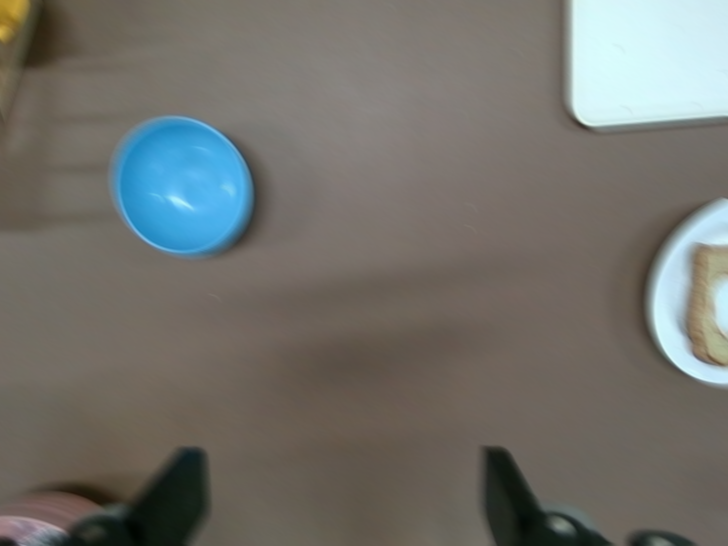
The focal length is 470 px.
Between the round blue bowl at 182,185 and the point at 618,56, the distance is 48.7 cm.
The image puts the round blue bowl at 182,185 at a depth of 51.3 cm.
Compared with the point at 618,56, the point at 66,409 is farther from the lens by 7.9 cm.
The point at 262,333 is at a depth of 55.1 cm.
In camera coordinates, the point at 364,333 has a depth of 55.0 cm.
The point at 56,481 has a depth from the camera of 58.9 cm.
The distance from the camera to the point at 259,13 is 49.0 cm.
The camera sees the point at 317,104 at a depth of 50.5 cm.
